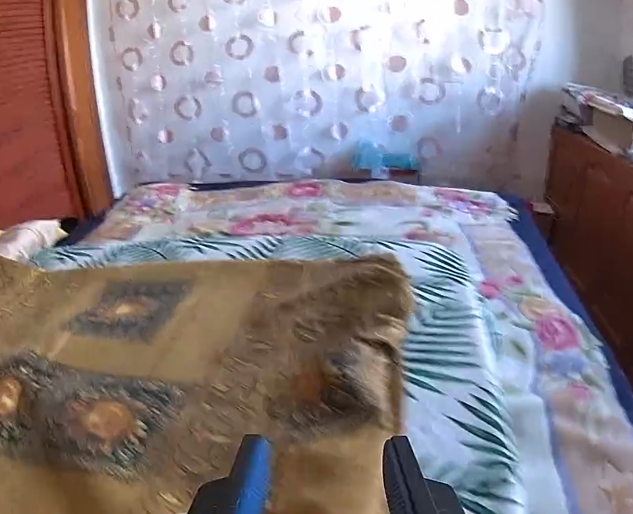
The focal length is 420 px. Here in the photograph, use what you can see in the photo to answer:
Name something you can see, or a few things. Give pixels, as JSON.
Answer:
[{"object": "cloth", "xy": [315, 368]}]

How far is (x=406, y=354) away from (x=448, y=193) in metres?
1.251

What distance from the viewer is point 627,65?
1546 millimetres

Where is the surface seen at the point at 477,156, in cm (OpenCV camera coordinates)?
(79.9, -53.7, 198.8)

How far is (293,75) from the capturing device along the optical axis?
1958 mm

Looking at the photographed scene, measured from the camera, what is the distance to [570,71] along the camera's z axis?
1720 mm

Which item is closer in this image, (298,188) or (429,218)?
(429,218)

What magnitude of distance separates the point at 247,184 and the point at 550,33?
5.449ft

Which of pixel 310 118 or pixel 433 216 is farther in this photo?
pixel 310 118

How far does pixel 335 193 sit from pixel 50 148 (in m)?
1.004

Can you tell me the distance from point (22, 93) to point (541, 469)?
157.5 cm

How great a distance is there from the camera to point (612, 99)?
1443mm

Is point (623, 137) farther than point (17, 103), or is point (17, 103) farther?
point (623, 137)

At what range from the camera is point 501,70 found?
5.835 ft

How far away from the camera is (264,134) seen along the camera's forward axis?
6.913 feet

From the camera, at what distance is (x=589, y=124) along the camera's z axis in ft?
4.950

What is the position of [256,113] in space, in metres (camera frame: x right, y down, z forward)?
(-0.304, -0.745, 2.058)

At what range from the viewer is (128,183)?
2286 mm
